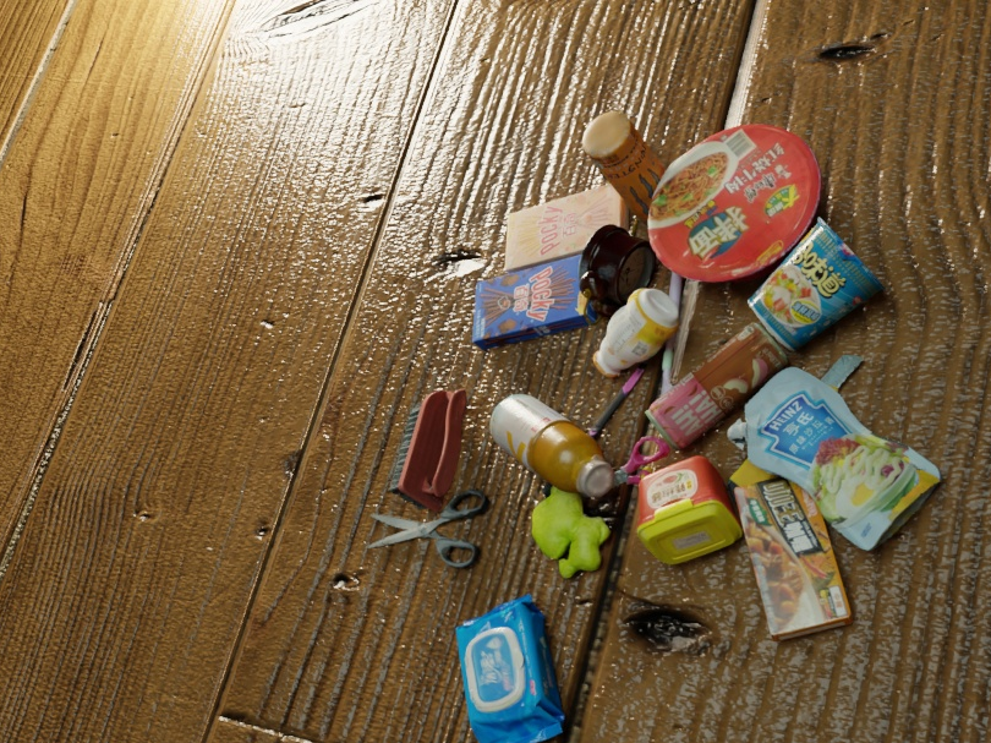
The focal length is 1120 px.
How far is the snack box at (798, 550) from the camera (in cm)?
105.5
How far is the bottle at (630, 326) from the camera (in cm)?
121.1
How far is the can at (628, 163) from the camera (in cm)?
125.4
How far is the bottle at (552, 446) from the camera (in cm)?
119.0
